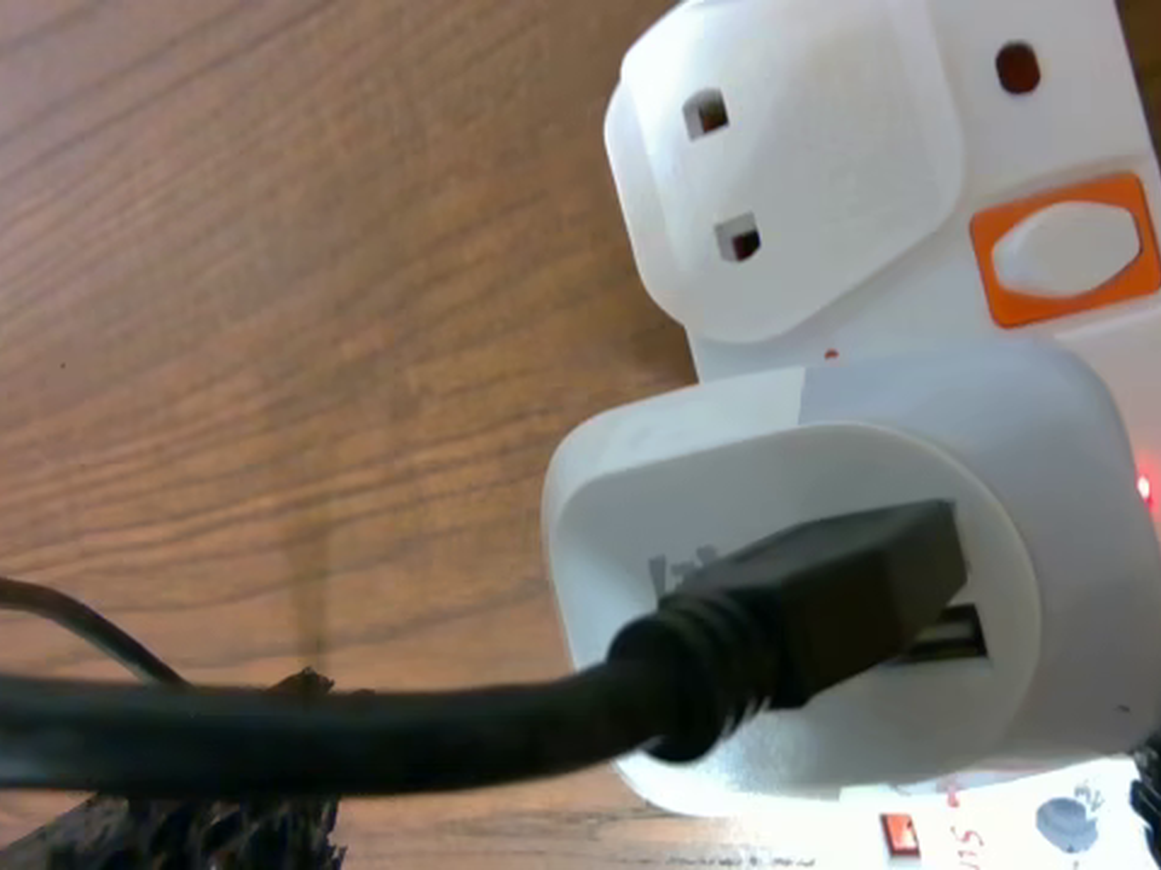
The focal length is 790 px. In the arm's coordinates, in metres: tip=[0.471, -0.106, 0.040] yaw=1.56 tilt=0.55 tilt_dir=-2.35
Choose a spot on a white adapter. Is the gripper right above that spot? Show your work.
White adapter: pixel (975, 426)
Where the gripper would land: (694, 719)
Gap right in the image: about 0.032 m
Gap up in the image: about 0.037 m
Image right, in the arm's axes = (cos(yaw), sin(yaw)) = (cos(1.56), sin(1.56)) = (0.011, 1.000)
Image up, in the arm's axes = (-sin(yaw), cos(yaw)) = (-1.000, 0.011)
Move = gap right * image right + gap up * image up = 0.032 * (0.011, 1.000) + 0.037 * (-1.000, 0.011) = (-0.037, 0.032) m
Goal = tip + move = (0.471, -0.106) + (-0.037, 0.032) = (0.434, -0.074) m
Length of the move = sqrt((-0.037)^2 + 0.032^2) = 0.049 m
Lined up (within 0.02 m)? 0.049 >= 0.02, so no
